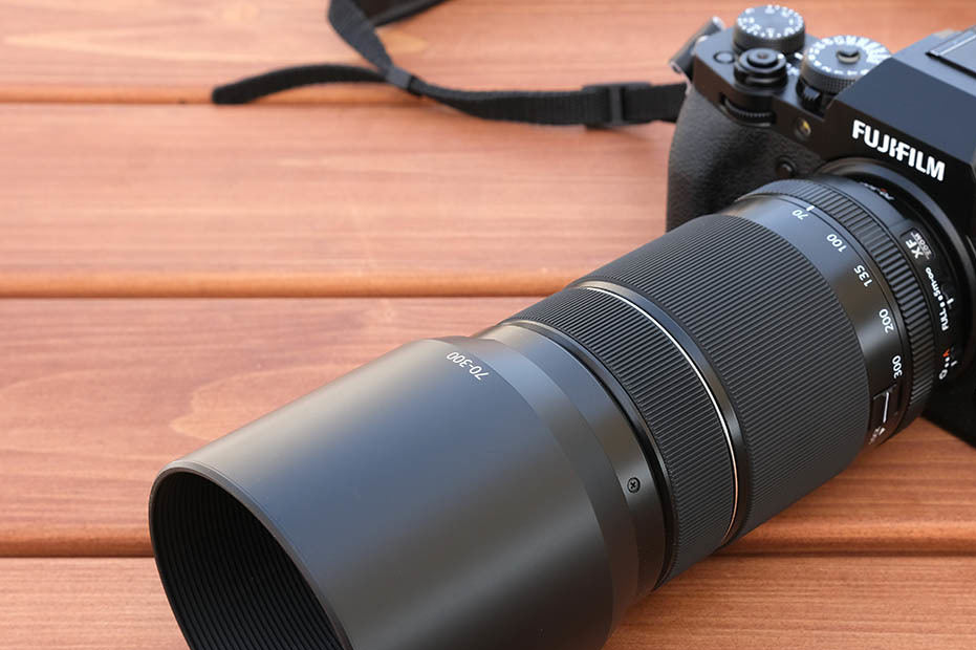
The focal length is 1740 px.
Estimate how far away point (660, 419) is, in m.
0.401
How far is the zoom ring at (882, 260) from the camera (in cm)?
45.2
